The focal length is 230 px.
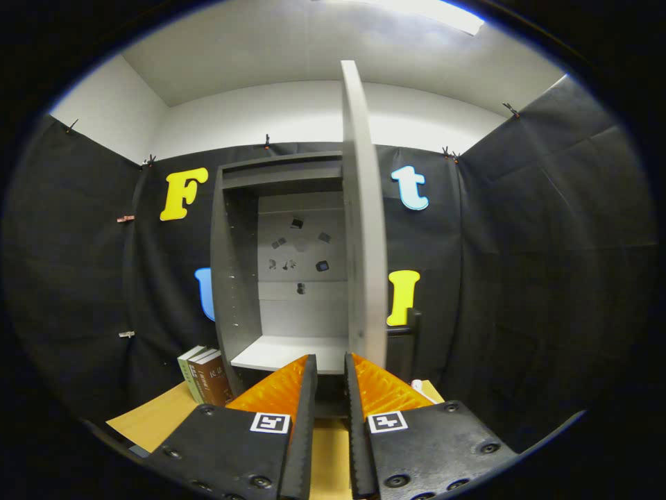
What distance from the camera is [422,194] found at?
119.7 cm

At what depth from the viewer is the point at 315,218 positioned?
0.86 metres

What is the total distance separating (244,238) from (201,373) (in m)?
0.58

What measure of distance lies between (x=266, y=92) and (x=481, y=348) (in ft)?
7.87

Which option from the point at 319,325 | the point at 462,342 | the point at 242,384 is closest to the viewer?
the point at 242,384

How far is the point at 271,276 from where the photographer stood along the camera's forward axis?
84.0 centimetres

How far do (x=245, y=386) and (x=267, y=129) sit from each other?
1.52 metres

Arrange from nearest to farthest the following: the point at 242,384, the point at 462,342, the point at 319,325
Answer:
the point at 242,384 → the point at 319,325 → the point at 462,342

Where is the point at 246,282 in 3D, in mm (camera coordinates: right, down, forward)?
(-295, 124, 730)

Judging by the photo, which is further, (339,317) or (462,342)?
(462,342)

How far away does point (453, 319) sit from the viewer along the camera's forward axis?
3.793ft

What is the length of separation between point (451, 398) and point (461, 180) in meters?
1.61

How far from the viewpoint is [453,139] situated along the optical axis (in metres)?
1.26

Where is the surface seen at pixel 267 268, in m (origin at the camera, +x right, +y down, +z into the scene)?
(-0.251, 0.080, 0.844)

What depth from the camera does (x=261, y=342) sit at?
2.342 ft

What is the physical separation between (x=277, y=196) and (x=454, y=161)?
3.785 ft

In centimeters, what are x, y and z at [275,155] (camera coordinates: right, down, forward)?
(-31.7, -61.1, 114.5)

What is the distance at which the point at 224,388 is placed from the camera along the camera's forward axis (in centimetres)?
64.4

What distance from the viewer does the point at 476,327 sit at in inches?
40.86

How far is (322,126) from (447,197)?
904 mm

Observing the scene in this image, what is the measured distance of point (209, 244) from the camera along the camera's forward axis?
101.3 centimetres

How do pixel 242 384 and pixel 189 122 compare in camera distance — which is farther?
pixel 189 122
